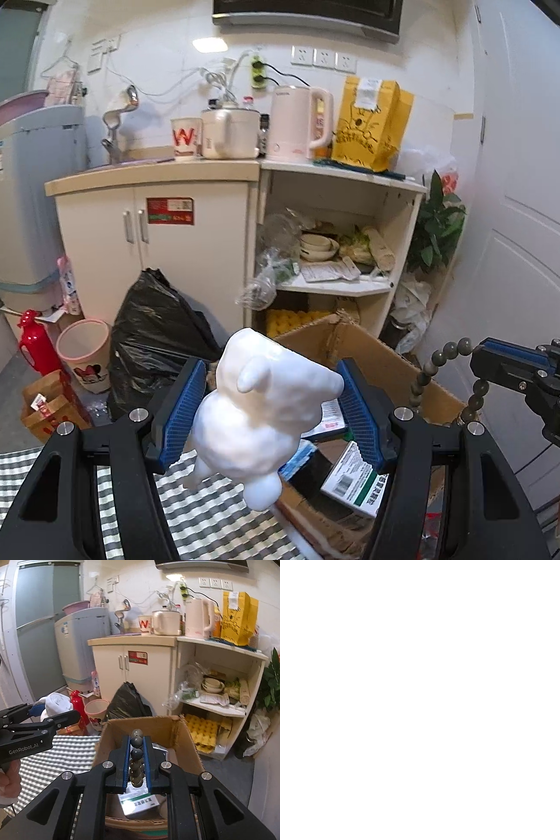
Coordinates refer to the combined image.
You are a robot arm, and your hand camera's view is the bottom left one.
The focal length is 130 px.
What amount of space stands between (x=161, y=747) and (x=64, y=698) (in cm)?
31.5

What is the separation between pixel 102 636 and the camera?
1.160m

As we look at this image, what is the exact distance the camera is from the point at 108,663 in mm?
977

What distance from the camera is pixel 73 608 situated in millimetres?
990

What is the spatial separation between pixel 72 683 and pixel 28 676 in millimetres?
537

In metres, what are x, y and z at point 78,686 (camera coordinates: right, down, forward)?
(-0.614, -0.138, 1.226)

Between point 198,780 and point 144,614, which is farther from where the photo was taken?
point 144,614

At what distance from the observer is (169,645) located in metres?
0.628

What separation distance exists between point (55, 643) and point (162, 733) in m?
1.485

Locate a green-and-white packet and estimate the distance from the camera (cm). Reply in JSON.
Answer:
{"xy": [141, 799], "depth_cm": 22.4}

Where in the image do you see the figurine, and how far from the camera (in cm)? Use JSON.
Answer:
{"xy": [57, 702], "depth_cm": 16.1}

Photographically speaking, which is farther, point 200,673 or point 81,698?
point 81,698

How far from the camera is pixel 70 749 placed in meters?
0.406

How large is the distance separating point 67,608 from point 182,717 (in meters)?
1.454

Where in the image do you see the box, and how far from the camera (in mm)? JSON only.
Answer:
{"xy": [190, 738], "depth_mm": 301}

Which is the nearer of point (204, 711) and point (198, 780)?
point (198, 780)

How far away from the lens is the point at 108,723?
0.371 m

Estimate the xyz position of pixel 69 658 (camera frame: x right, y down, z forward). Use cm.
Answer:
(-66.4, -40.0, 109.7)

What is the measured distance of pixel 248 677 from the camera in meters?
0.698

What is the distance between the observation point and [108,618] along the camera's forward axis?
113.9 centimetres
